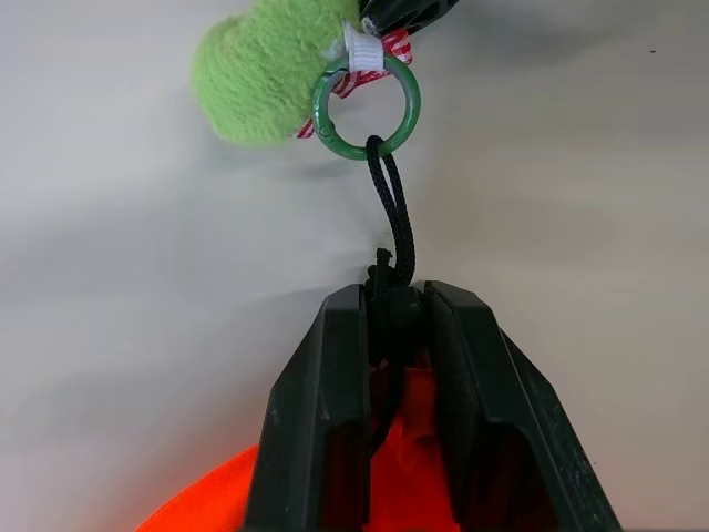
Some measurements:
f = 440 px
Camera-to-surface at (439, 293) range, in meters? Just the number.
0.087
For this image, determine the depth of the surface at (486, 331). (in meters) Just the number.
0.072
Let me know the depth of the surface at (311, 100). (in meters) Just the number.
0.099
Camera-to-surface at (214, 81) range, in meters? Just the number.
0.101
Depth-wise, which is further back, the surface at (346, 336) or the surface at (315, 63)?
surface at (315, 63)
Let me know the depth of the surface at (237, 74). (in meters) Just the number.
0.098
